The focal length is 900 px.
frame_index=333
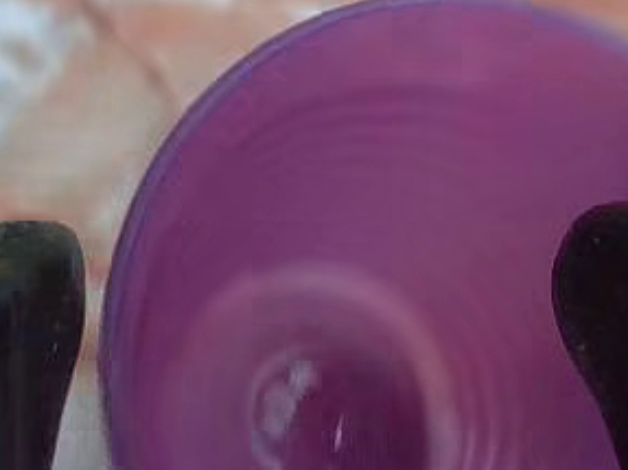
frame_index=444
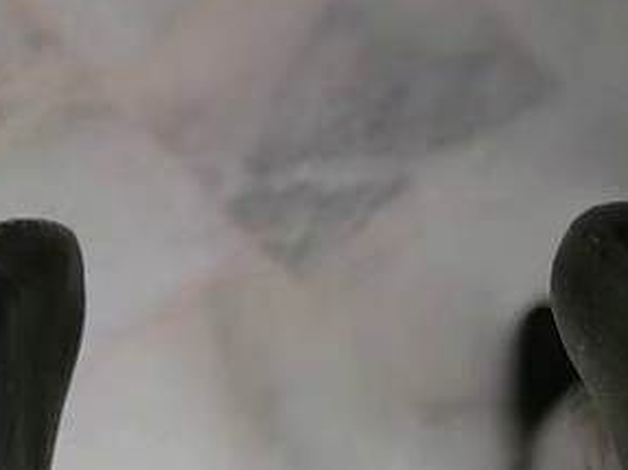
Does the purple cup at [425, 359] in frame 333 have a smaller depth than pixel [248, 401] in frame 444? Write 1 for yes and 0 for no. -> 1
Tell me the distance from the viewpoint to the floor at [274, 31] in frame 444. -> 68.8 centimetres
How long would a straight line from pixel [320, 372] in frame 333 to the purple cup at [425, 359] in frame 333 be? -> 1.8 centimetres
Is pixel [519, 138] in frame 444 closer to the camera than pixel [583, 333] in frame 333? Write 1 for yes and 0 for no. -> 0
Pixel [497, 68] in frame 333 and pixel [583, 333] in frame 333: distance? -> 3.7 centimetres
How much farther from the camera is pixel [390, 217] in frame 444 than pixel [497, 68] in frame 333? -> 56.7 centimetres
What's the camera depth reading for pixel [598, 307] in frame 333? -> 9.7 centimetres
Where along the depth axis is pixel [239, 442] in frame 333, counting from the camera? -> 15.5 centimetres
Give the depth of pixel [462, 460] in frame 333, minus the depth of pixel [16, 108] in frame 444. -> -54.8 centimetres
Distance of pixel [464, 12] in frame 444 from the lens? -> 68.2 centimetres
